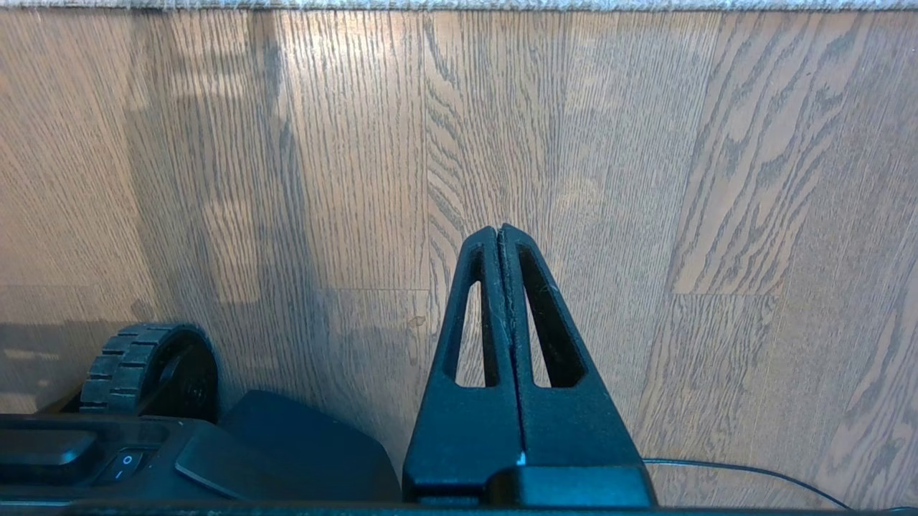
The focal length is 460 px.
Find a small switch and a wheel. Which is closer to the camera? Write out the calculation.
Small switch: pixel (122, 468), depth ≈ 32.5 cm
Wheel: pixel (148, 355), depth ≈ 43.0 cm
Depths: 32.5 < 43.0
Closer: small switch
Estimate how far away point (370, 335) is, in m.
0.523
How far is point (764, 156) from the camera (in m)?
0.427
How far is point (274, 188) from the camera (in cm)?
45.8
